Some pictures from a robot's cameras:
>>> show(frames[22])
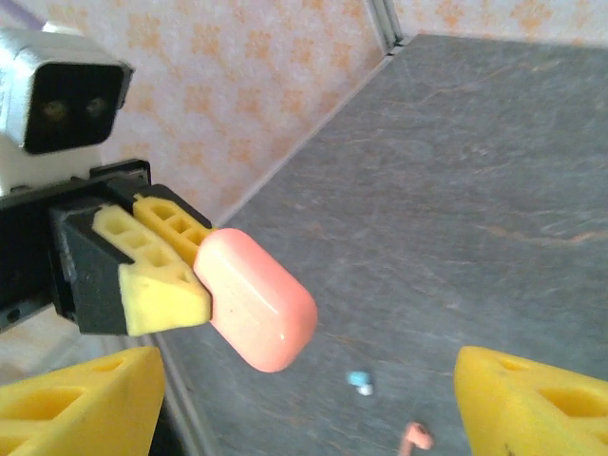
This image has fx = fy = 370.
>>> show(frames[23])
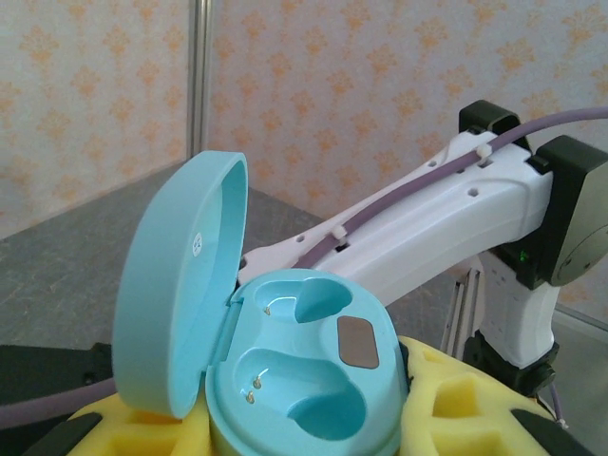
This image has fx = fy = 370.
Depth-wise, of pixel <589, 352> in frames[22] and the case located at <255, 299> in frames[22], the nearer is the case located at <255, 299> in frames[22].
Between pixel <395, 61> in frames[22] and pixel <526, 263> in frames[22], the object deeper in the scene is pixel <395, 61> in frames[22].
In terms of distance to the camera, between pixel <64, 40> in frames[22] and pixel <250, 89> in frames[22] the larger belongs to pixel <250, 89> in frames[22].
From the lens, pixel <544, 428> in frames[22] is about 0.060 m away.
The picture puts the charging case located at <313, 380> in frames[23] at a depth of 0.074 m.
